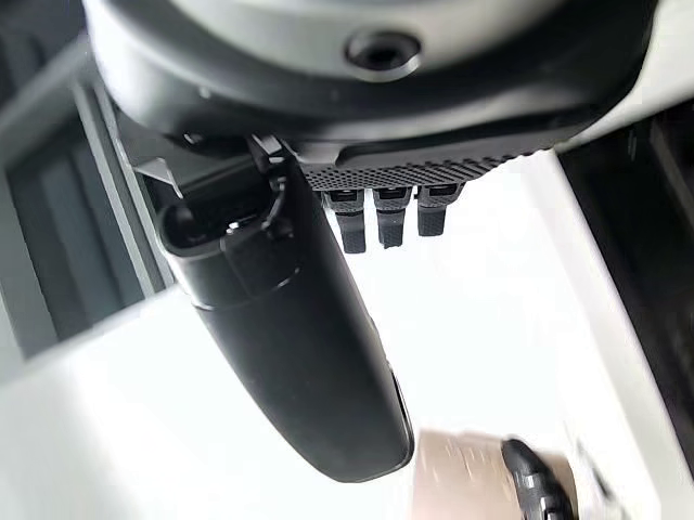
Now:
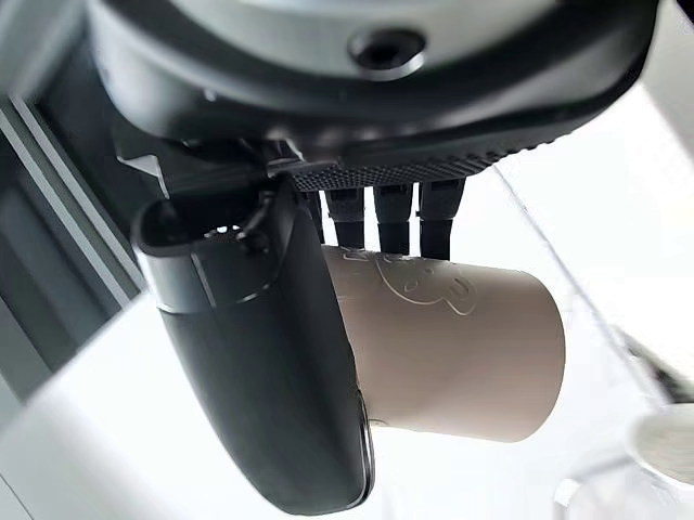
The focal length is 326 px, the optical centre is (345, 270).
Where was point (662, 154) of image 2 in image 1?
[591, 375]
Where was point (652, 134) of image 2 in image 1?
[587, 364]
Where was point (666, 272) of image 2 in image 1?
[594, 432]
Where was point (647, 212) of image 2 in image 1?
[585, 394]
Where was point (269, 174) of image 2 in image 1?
on the gripper
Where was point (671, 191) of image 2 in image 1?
[595, 395]
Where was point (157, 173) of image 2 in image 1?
on the gripper
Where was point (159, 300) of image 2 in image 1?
on the gripper
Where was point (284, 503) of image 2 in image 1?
on the gripper
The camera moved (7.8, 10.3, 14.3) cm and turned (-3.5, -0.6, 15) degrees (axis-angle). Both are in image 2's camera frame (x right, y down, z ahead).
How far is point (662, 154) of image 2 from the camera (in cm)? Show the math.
Same point in image 1: (591, 375)
Lens distortion: small
Without the rotation = (591, 375) rotated by (3.5, 0.6, -15) degrees = (610, 288)
Disparity in y = 288 - 154 = 134 px
Pixels from centre = 288 - 270 = 18 px
Depth = (focal length * move down - pixels from centre * move ahead) / disparity = (326 * 10.3 - 18 * 14.3) / 134 = (3357.8 - 257.4) / 134 = 3100.4 / 134 = 23.1 cm
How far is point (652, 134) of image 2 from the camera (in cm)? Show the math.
Same point in image 1: (587, 364)
Lens distortion: small
Without the rotation = (587, 364) rotated by (3.5, 0.6, -15) degrees = (603, 278)
Disparity in y = 278 - 134 = 144 px
Pixels from centre = 278 - 270 = 8 px
Depth = (focal length * move down - pixels from centre * move ahead) / disparity = (326 * 10.3 - 8 * 14.3) / 144 = (3357.8 - 114.4) / 144 = 3243.4 / 144 = 22.5 cm
